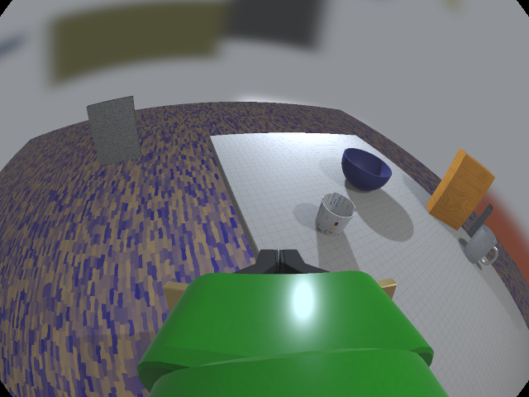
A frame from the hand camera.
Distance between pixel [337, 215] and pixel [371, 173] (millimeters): 298
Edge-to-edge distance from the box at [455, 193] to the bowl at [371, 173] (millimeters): 182
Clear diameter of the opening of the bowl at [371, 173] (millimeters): 134
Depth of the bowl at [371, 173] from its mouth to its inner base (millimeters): 65
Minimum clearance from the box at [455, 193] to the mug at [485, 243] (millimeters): 63
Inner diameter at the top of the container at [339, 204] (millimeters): 62
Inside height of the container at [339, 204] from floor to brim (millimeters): 52
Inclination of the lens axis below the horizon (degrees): 40
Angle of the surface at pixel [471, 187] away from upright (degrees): 0
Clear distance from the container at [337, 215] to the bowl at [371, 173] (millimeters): 113
